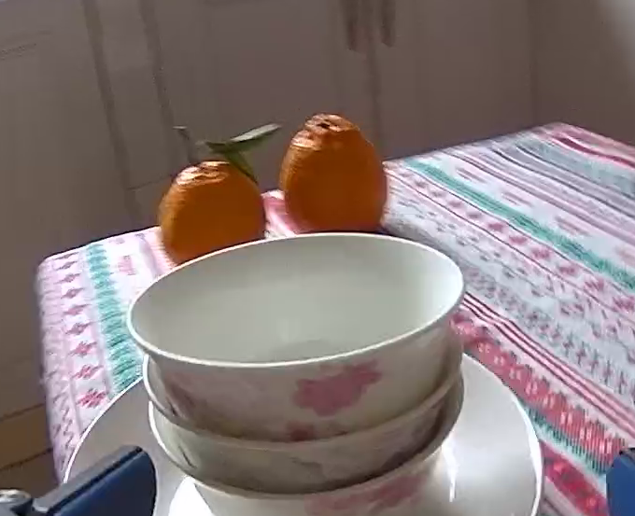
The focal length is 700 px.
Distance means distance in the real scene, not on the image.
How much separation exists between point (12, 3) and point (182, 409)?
952 mm

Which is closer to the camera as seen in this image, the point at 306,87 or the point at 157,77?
the point at 157,77

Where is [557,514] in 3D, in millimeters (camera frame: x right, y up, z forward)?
(99, -107, 265)

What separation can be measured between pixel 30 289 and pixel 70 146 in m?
0.251

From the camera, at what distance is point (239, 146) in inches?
19.44

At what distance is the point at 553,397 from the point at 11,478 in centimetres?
113.1

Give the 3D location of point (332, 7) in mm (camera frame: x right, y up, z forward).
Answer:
(21, 436, 1162)

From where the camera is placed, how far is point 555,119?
4.517 ft

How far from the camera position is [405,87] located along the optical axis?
1276 millimetres

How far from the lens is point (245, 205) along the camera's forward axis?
0.488 m

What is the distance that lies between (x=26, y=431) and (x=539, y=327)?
1074 mm

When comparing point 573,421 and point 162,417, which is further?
point 573,421

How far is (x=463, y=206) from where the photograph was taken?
571mm

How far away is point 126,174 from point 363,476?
996mm

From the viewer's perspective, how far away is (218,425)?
195 mm

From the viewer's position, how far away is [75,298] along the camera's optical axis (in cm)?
49.9

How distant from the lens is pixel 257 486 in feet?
0.648

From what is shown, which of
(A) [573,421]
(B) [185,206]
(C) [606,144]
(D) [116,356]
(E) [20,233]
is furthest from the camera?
(E) [20,233]

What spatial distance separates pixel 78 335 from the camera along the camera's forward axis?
0.452 m

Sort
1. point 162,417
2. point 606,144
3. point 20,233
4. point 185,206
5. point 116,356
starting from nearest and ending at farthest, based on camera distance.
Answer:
point 162,417, point 116,356, point 185,206, point 606,144, point 20,233

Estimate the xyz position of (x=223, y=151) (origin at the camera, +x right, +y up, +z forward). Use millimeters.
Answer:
(-68, 76, 493)

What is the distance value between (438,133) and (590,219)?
0.855 metres
